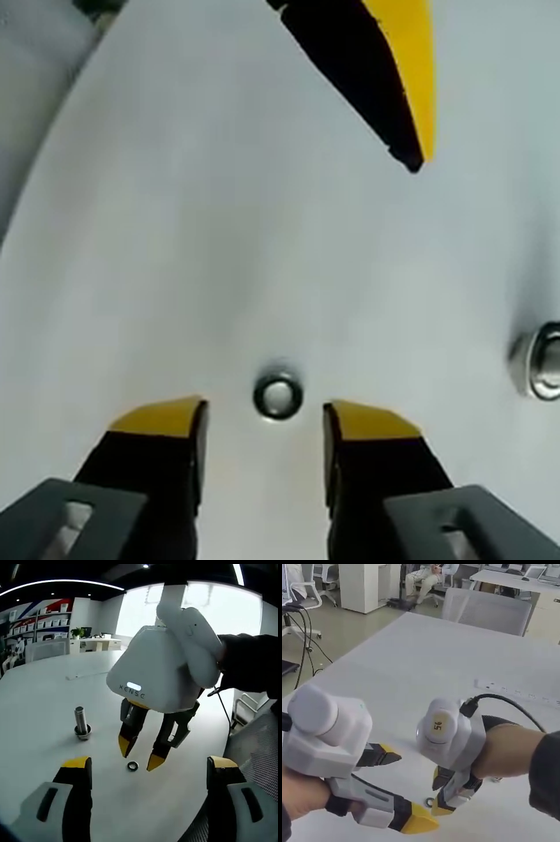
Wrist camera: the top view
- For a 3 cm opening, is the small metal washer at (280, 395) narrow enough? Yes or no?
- Yes
